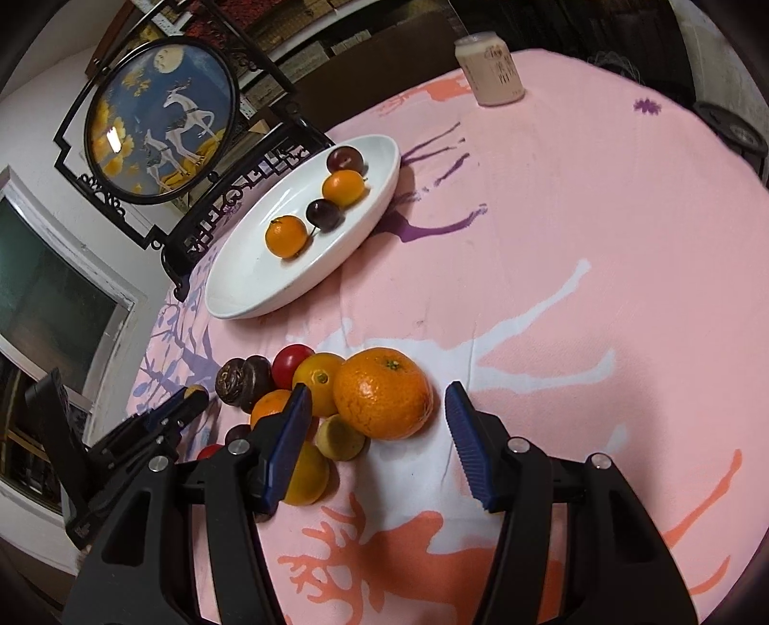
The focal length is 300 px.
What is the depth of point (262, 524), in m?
0.144
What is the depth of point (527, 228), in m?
0.160
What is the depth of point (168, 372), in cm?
33.9
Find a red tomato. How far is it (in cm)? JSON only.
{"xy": [289, 356], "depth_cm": 17.4}
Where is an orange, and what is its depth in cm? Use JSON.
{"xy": [383, 393], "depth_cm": 11.4}
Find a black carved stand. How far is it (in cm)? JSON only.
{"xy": [294, 140], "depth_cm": 42.5}
